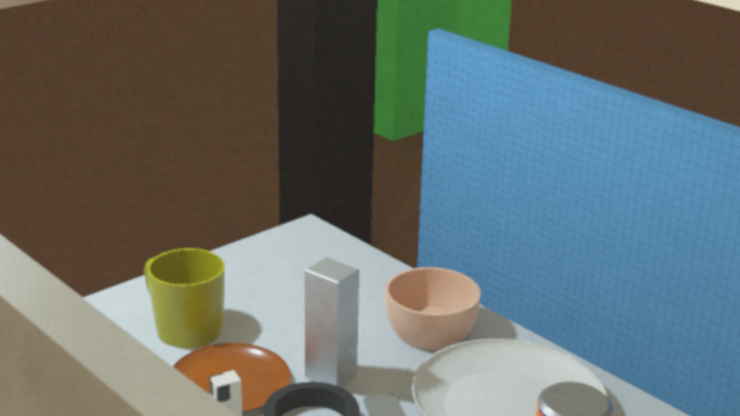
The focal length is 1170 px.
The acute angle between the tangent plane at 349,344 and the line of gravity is 0°.
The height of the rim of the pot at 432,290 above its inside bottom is 4.7 centimetres.
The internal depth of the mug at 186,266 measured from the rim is 8.2 centimetres.
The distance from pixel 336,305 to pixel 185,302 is 19.0 centimetres.
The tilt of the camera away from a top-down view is 64°.
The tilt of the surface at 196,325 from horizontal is 85°.
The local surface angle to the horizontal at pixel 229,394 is 90°.
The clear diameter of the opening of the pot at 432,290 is 10.3 centimetres.
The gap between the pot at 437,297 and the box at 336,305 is 7.6 centimetres.
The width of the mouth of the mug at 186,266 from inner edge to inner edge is 8.3 centimetres.
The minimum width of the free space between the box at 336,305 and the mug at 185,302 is 12.2 centimetres.
